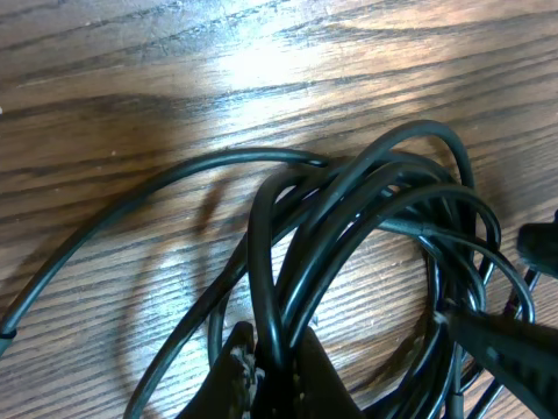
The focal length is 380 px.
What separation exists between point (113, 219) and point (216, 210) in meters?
0.03

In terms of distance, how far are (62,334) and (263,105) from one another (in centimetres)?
9.0

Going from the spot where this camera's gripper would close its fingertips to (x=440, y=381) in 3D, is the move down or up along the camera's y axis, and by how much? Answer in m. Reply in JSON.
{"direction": "down", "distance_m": 0.034}

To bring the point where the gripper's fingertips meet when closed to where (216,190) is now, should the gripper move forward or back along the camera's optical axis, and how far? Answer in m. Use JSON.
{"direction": "forward", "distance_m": 0.018}

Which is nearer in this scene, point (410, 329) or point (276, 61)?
point (276, 61)

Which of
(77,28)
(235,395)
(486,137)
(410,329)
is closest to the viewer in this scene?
(235,395)

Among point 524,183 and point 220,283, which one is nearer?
point 220,283

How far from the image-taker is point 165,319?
0.12m

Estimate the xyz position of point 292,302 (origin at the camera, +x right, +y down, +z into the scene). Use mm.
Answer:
(3, 20, 84)

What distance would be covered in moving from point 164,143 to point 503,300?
0.542 ft

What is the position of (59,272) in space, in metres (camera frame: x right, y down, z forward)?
(-0.061, 0.018, 0.106)

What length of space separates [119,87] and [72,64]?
0.01 metres

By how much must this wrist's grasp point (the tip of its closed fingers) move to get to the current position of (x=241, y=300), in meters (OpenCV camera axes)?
(-0.013, -0.003, 0.033)

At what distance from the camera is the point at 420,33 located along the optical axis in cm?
11.7

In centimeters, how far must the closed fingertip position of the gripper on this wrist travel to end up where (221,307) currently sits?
3.2

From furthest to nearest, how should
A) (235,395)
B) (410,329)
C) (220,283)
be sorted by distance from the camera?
1. (410,329)
2. (220,283)
3. (235,395)

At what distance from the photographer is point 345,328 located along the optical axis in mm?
148

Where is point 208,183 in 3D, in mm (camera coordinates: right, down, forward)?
(-21, -8, 111)

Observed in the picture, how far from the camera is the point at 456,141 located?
12.6 centimetres

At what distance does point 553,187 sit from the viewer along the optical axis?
161 millimetres

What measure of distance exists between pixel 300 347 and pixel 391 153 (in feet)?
0.20

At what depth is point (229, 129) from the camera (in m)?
0.11

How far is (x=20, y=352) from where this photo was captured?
0.11 m

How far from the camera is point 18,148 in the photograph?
9.3cm

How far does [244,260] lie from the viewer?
114 millimetres

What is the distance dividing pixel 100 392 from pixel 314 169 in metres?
0.10

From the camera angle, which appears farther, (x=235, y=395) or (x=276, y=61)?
(x=276, y=61)
